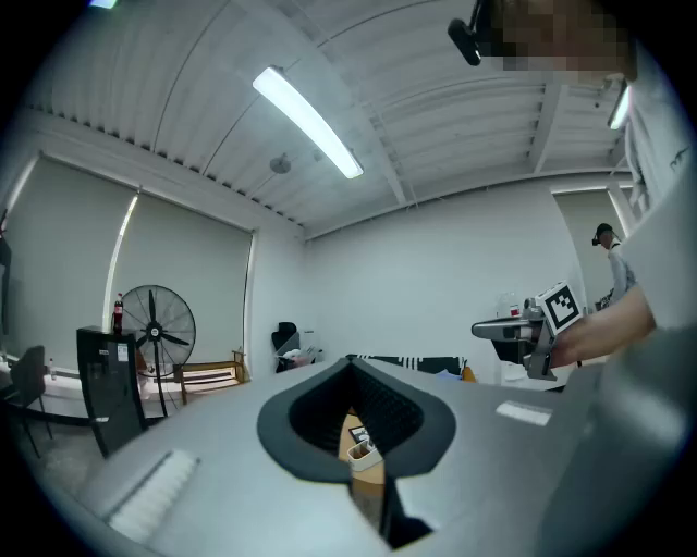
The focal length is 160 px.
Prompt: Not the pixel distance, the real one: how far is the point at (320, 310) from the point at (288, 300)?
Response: 56.9 cm

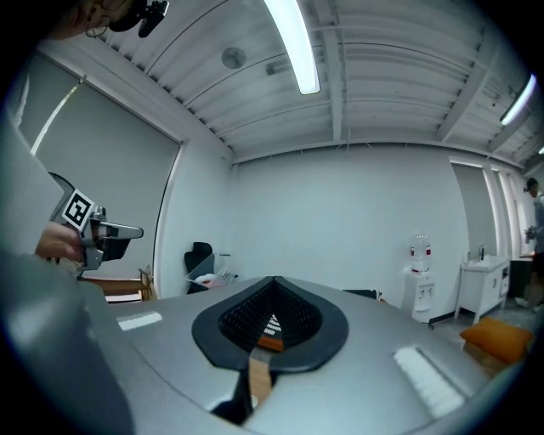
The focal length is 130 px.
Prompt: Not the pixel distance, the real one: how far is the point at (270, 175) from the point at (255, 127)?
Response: 81.8 cm

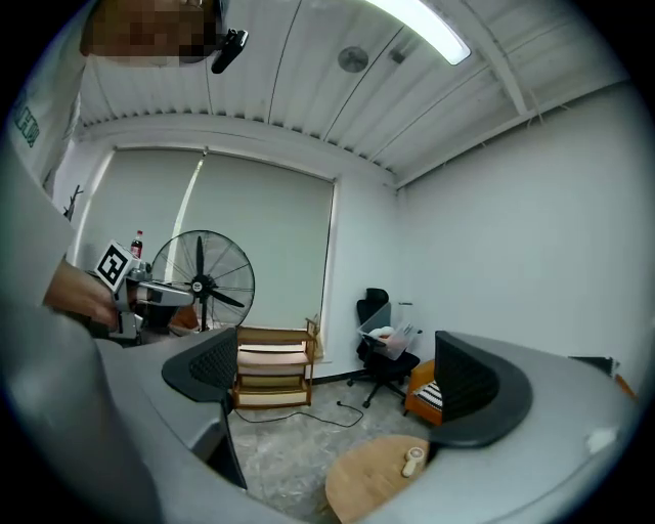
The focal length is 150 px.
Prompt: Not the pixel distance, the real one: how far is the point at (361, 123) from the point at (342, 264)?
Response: 163.1 cm

